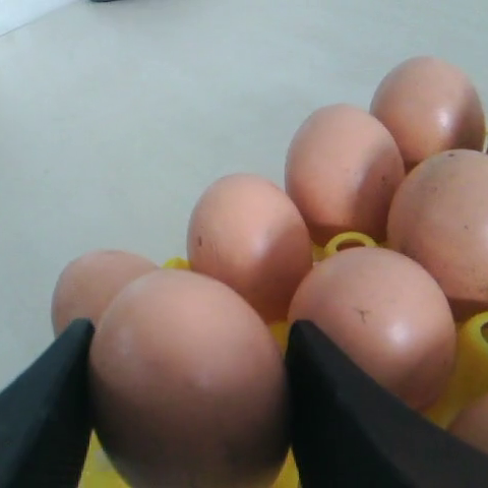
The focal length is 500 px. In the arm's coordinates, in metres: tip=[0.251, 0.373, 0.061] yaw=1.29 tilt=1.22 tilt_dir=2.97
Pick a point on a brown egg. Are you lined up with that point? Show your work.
Brown egg: at (188, 380)
Going straight down, the gripper lands at: (193, 356)
Gap right in the image ≈ 0.006 m
Gap up in the image ≈ -0.021 m
Image right, in the arm's axes = (cos(yaw), sin(yaw)) = (cos(1.29), sin(1.29)) = (0.277, 0.961)
Image up, in the arm's axes = (-sin(yaw), cos(yaw)) = (-0.961, 0.277)
Move = gap right * image right + gap up * image up = 0.006 * (0.277, 0.961) + (-0.021) * (-0.961, 0.277) = (0.022, 0.000) m
Target = tip + move = (0.251, 0.373) + (0.022, 0.000) = (0.273, 0.373) m
Length of the move = sqrt(0.022^2 + 0.000^2) = 0.022 m
Lined up (within 0.02 m)? 0.022 >= 0.02, so no
